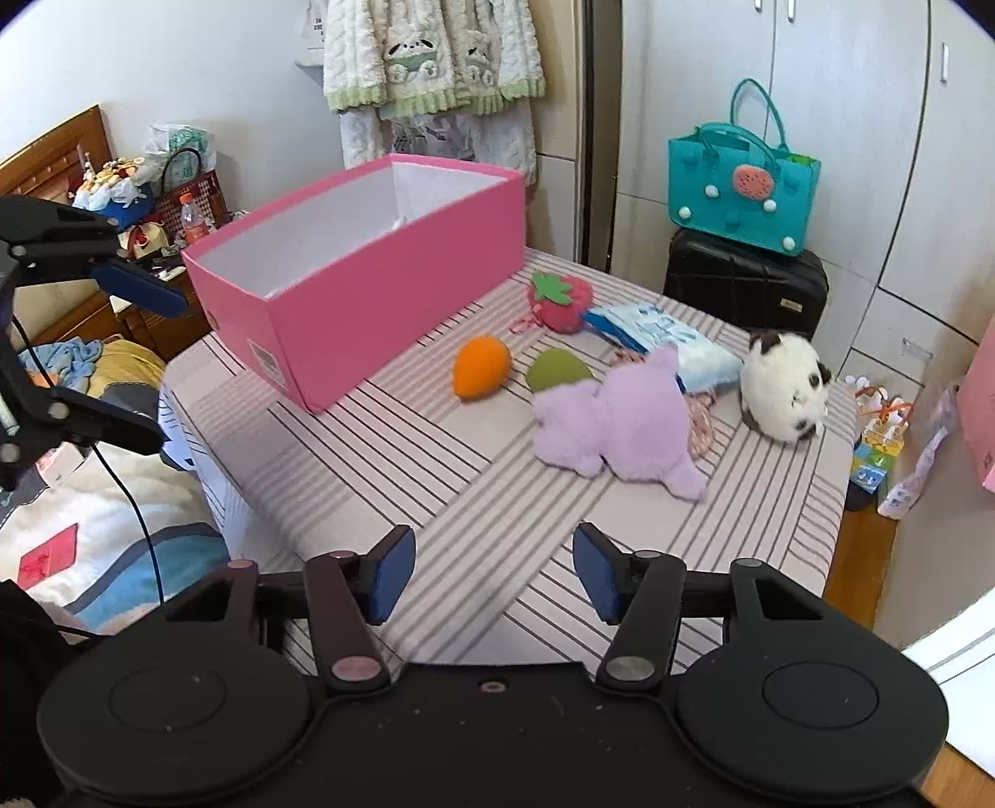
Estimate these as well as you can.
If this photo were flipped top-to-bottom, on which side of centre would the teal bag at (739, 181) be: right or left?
right
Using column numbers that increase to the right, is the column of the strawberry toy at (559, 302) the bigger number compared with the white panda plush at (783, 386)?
no
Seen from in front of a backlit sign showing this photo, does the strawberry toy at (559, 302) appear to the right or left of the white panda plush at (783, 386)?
left
